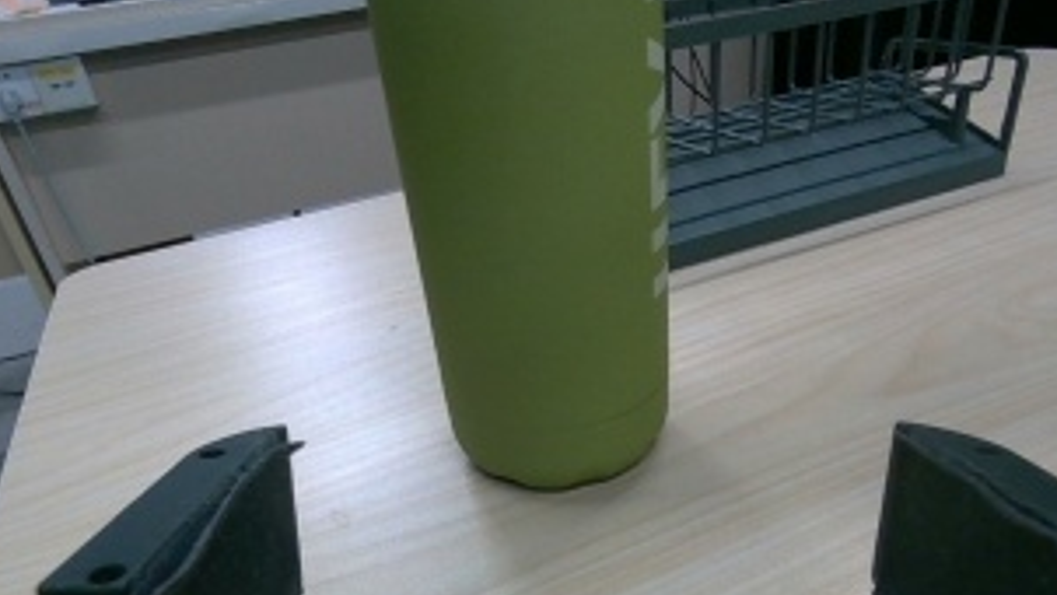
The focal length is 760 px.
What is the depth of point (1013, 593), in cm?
7.5
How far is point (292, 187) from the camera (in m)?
1.578
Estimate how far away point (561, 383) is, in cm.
21.0
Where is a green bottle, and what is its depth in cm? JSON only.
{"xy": [519, 68], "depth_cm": 16.5}
